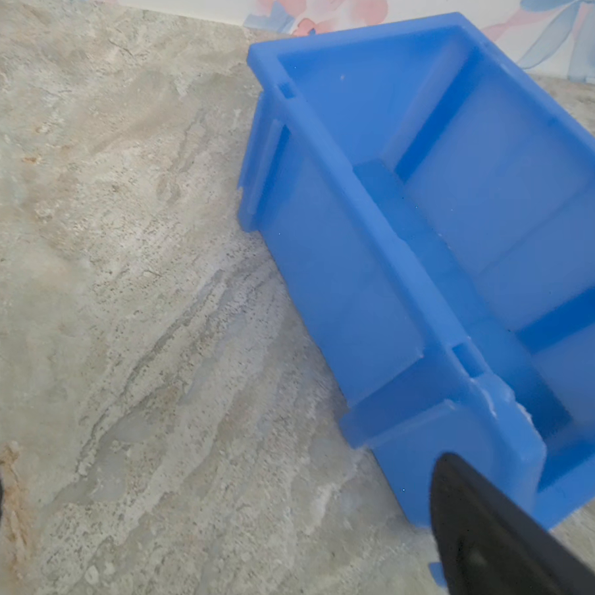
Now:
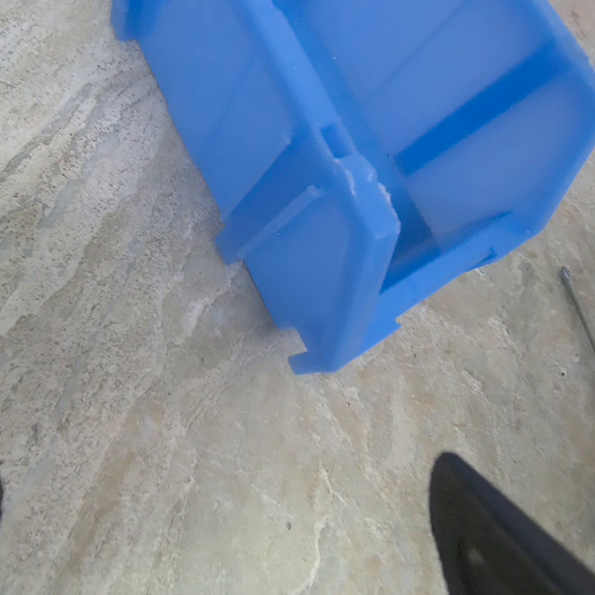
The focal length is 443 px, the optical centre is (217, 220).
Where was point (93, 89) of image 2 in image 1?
[224, 274]
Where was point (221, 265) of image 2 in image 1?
[346, 448]
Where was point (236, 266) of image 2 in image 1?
[361, 450]
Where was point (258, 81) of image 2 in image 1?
[383, 292]
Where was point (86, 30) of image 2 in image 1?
[217, 224]
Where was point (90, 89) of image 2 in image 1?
[221, 275]
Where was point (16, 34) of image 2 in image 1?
[164, 231]
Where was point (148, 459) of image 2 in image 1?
out of view
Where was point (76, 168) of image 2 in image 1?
[210, 348]
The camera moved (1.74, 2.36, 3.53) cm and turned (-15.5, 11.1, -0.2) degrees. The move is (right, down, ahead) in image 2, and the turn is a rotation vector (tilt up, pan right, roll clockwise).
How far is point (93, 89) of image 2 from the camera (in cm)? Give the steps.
Same point in image 1: (224, 274)
Lens distortion: small, but non-square pixels can throw off triangulation
Depth ≈ 24.4 cm
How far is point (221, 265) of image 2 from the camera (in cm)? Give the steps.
Same point in image 1: (346, 448)
Lens distortion: small, but non-square pixels can throw off triangulation
Depth ≈ 23.3 cm
